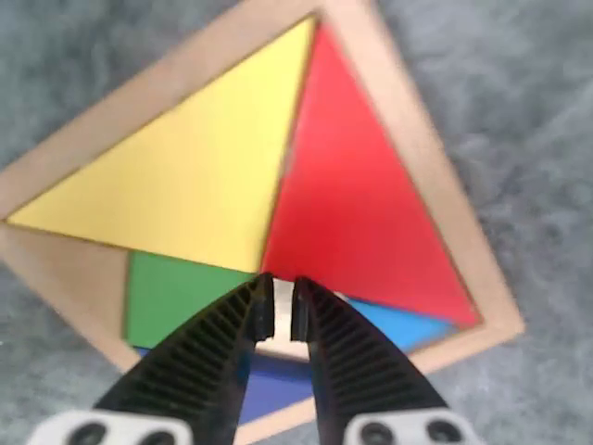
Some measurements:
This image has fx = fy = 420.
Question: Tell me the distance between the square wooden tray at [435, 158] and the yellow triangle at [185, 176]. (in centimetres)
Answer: 6.5

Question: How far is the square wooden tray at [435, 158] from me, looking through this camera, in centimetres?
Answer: 10.7

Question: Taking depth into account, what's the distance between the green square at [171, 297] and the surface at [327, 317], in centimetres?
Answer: 4.8

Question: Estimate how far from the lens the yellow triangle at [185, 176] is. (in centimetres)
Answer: 10.8

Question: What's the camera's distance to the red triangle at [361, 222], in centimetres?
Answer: 11.5

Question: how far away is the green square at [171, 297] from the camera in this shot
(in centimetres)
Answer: 12.4

